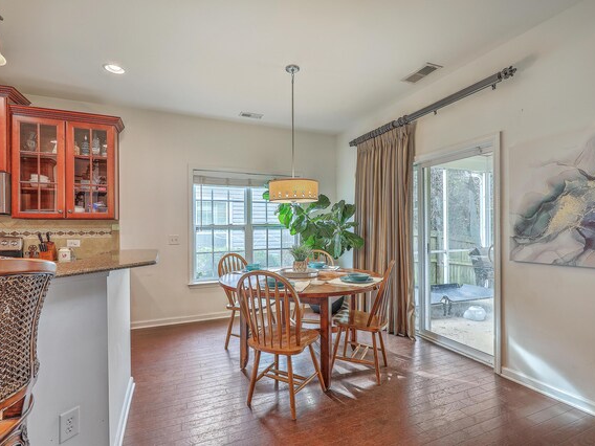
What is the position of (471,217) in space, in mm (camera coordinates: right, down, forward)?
(1705, -56, 3177)

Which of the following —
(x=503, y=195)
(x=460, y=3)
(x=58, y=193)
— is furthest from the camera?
(x=58, y=193)

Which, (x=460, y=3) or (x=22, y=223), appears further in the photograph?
(x=22, y=223)

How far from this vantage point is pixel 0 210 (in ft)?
9.91

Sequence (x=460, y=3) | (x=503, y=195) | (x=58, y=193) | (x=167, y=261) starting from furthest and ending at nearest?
(x=167, y=261)
(x=58, y=193)
(x=503, y=195)
(x=460, y=3)

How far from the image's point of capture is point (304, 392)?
8.05ft

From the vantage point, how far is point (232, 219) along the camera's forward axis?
4.68m

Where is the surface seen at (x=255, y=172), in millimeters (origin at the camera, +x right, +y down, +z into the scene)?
(-630, -746, 4685)

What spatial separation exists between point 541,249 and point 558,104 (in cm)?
107

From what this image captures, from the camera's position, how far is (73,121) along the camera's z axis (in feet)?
11.0

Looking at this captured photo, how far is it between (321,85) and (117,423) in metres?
3.35

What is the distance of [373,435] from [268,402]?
29.8 inches

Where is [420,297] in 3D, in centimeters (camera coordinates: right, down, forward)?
(139, 85, 366)

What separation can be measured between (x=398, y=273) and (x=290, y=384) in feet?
6.55

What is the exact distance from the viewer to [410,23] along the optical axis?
7.93 feet

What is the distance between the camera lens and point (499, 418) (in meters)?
2.14

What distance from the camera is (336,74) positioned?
3.21 meters

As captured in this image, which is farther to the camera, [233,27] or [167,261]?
[167,261]

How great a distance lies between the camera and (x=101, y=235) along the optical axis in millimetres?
3766

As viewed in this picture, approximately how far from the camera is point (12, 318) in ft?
2.58

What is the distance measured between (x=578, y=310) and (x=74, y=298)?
10.2 ft

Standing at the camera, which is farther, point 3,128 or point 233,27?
point 3,128

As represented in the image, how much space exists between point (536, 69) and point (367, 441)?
2920 millimetres
